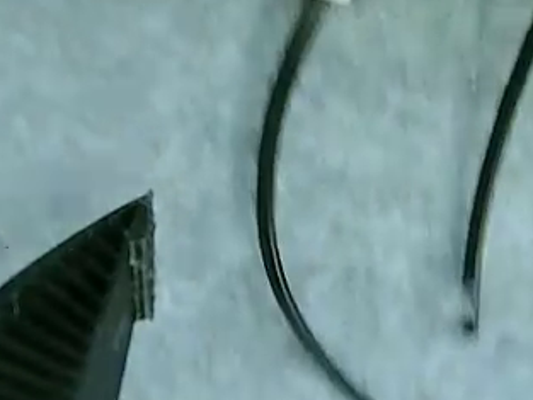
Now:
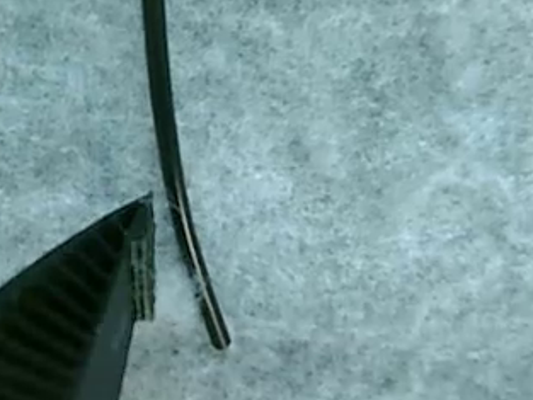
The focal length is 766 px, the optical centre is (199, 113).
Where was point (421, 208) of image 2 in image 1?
out of view
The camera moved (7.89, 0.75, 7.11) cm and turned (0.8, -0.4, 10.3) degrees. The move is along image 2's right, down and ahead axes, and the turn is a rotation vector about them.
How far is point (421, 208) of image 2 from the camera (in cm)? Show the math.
In image 1: out of view, so can't triangulate
Depth by eye ≈ 13.0 cm
